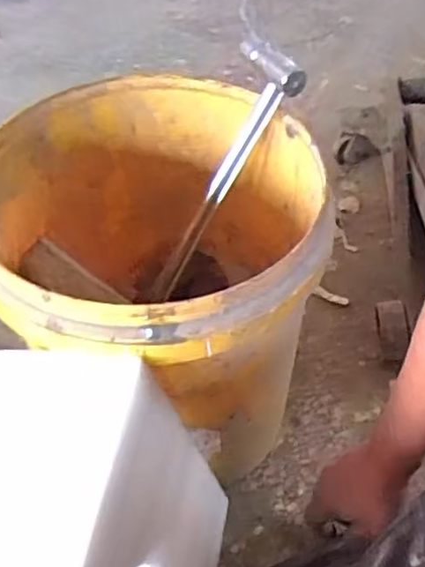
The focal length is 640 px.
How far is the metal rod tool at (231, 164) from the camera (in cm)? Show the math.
Edges: (263, 44), (167, 301)
Physical span parallel to the image plane ≈ 28.0 cm
Span in pixels = √((263 − 167)² + (301 − 44)²) = 274 px
Distance = focal length × physical span ÷ span in pixels = 640 × 28.0 ÷ 274 = 65.4 cm
